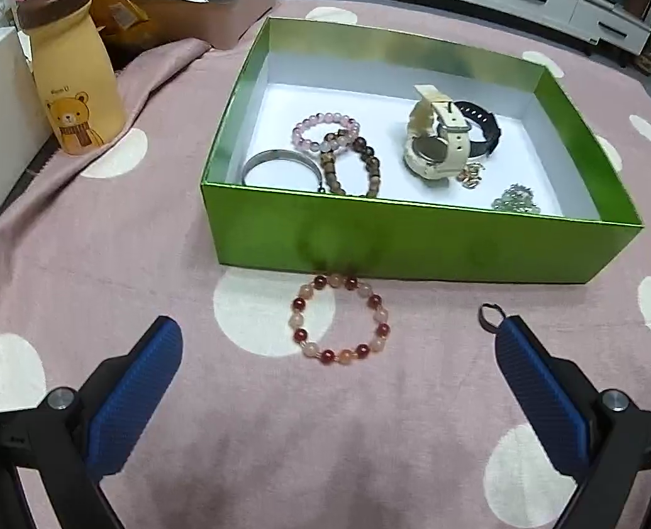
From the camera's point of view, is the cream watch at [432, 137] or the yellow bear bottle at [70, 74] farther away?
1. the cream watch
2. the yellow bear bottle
1. the cream watch

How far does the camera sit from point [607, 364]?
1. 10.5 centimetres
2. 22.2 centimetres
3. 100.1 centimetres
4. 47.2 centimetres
2. 22.2 centimetres

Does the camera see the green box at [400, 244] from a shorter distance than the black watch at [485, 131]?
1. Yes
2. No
1. Yes

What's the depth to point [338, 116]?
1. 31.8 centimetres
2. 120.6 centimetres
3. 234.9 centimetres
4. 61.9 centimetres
1. 31.8 centimetres

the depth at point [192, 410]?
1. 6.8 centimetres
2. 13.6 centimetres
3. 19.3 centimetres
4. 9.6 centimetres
3. 19.3 centimetres

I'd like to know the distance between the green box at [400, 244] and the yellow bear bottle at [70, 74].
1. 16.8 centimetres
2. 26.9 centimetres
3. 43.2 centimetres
2. 26.9 centimetres

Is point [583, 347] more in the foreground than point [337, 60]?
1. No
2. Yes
2. Yes

